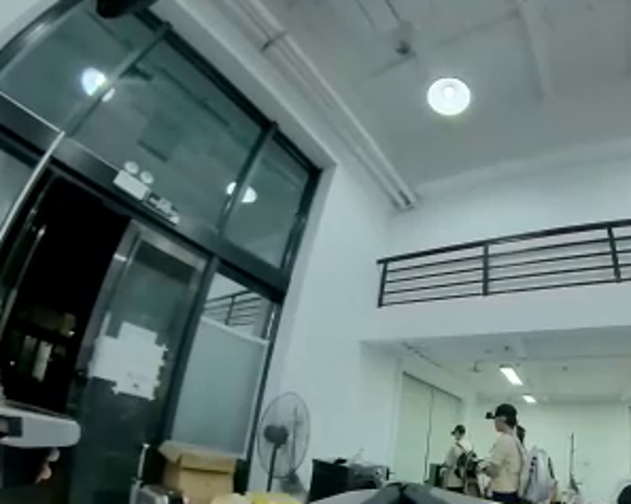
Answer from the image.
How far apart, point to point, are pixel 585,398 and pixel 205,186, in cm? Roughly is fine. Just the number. 755
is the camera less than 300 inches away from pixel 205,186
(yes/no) Yes
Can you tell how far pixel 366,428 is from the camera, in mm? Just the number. 3849
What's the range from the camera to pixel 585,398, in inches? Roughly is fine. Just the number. 178
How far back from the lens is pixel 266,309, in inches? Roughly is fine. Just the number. 146
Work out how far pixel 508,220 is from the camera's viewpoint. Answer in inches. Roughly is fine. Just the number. 147
